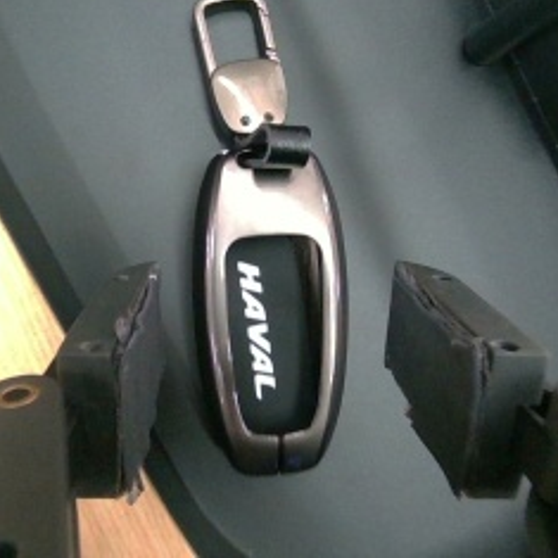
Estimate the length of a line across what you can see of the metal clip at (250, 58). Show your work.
True size ≈ 2.2 cm
Edges: (205, 70), (276, 52)
Size in the image = √((276 − 205)² + (70 − 52)²) = 73 px
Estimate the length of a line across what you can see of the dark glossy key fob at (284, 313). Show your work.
True size ≈ 4.1 cm
Edges: (195, 313), (345, 313)
Size in the image = 345 − 195 = 150 px
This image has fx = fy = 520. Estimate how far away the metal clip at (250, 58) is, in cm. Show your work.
Distance = focal length × true size ÷ size in the image = 520 × 2.2 ÷ 73 = 15.7 cm
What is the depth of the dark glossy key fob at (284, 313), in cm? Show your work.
Distance = focal length × true size ÷ size in the image = 520 × 4.1 ÷ 150 = 14.2 cm
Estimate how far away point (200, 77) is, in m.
0.150
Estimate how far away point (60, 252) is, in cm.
14.6
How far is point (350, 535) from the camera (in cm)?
15.5
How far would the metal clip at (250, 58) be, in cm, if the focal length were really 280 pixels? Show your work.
Distance = focal length × true size ÷ size in the image = 280 × 2.2 ÷ 73 = 8.4 cm
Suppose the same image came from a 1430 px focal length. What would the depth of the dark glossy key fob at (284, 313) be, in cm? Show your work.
Distance = focal length × true size ÷ size in the image = 1430 × 4.1 ÷ 150 = 39.1 cm
